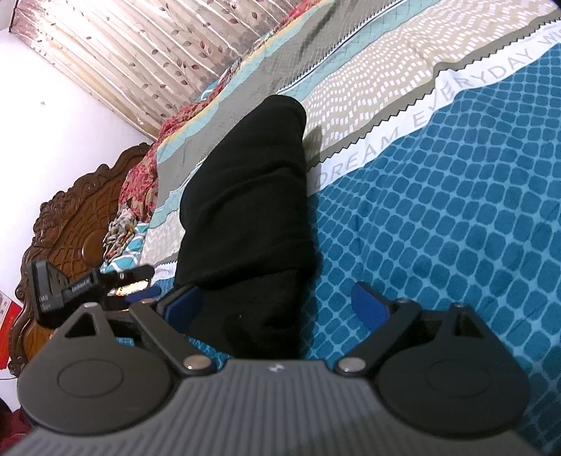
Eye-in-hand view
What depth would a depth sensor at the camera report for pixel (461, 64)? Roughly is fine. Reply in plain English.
Close to 14 centimeters.
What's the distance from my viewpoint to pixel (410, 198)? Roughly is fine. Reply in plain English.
The camera is 13 centimeters from pixel (410, 198).
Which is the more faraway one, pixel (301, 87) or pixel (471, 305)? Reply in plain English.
Pixel (301, 87), I'd say.
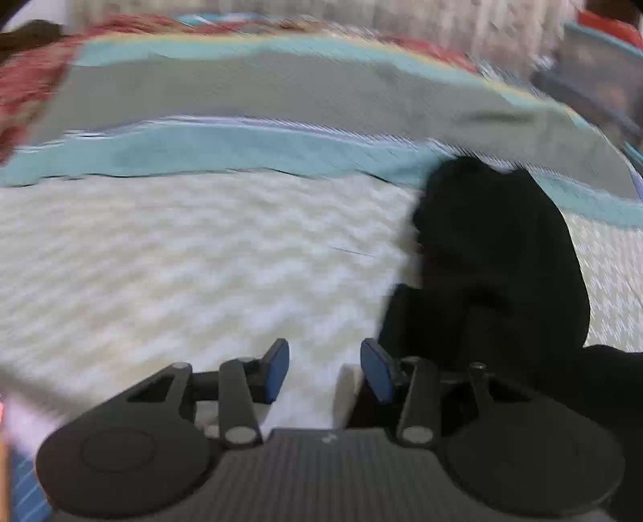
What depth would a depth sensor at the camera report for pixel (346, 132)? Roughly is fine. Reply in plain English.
Close to 35 centimeters.
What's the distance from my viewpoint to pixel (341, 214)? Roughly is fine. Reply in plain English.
The camera is 27 centimeters from pixel (341, 214).
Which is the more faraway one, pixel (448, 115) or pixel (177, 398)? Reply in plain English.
Pixel (448, 115), I'd say.
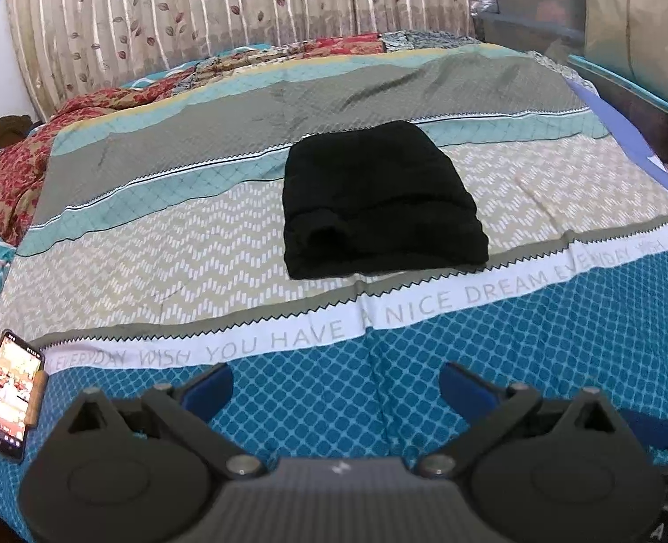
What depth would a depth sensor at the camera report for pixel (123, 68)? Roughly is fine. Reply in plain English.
Close to 91 centimeters.
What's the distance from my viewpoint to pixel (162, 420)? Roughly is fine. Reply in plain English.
The camera is 7 centimeters from pixel (162, 420).
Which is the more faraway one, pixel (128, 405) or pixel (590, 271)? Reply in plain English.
Pixel (590, 271), I'd say.
